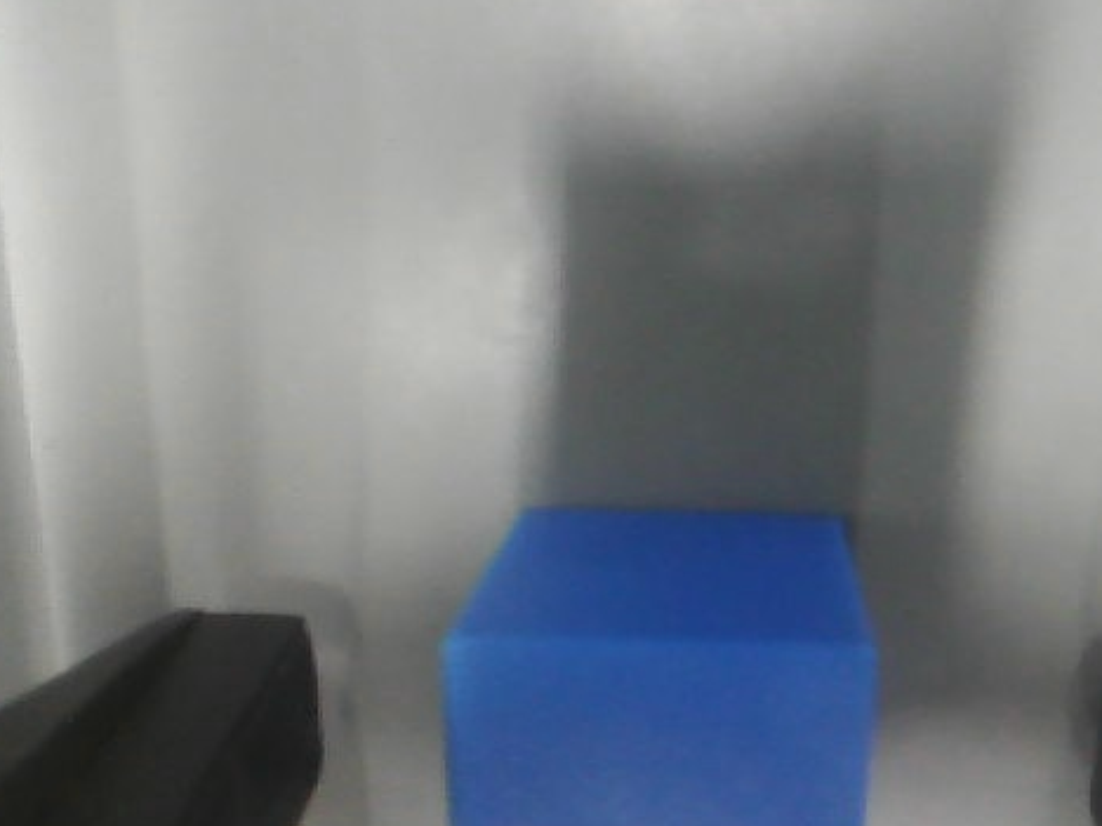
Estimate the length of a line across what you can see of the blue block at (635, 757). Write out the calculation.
Real span: about 3.4 cm
Edge pixels: (449, 755), (868, 761)
Span in pixels = sqrt((868 - 449)^2 + (761 - 755)^2) = 419 px
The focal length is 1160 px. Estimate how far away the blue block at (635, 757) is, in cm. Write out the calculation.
Distance from the camera = focal length * real span / span in pixels = 1160 * 3.4 / 419 = 9.4 cm
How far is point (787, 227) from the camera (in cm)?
11.9
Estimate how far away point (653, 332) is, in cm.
12.2
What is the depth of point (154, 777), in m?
0.10
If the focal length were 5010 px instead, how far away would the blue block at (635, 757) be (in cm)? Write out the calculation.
Distance from the camera = focal length * real span / span in pixels = 5010 * 3.4 / 419 = 40.7 cm
